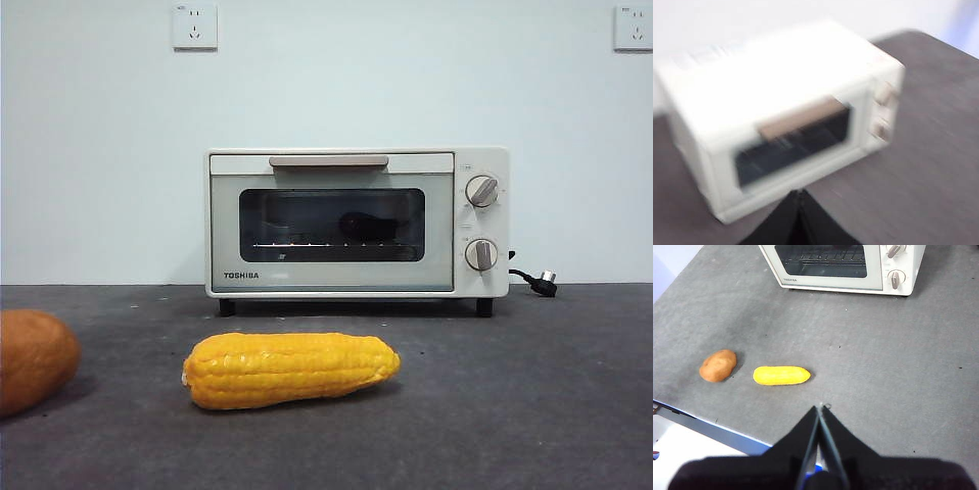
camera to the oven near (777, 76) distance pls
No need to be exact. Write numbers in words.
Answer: fifty-five centimetres
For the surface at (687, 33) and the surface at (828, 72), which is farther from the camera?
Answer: the surface at (687, 33)
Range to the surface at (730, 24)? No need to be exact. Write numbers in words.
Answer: eighty-one centimetres
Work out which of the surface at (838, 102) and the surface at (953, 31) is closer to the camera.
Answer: the surface at (838, 102)
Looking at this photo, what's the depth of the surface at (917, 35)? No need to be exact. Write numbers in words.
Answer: one hundred fourteen centimetres
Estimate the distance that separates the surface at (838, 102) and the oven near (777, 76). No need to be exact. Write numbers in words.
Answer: eleven centimetres
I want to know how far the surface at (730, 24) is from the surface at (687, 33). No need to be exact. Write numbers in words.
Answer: ten centimetres
